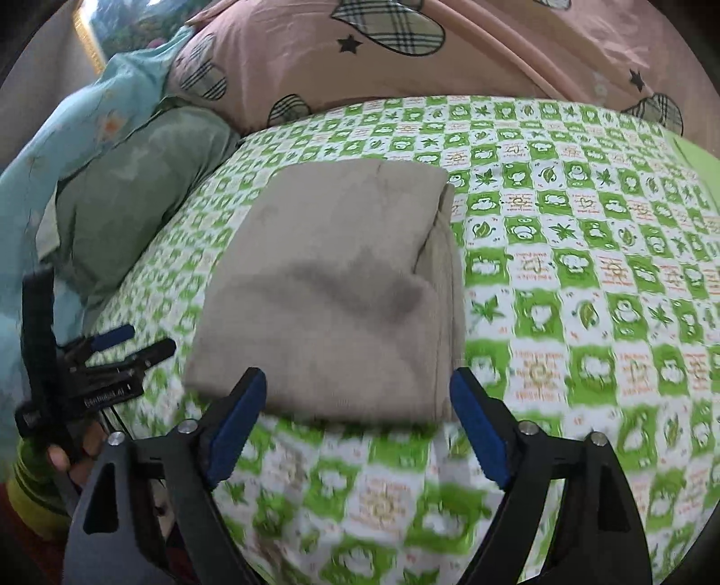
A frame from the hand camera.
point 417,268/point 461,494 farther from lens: Point 417,268.
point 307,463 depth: 17.2 cm.
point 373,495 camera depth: 13.6 cm.
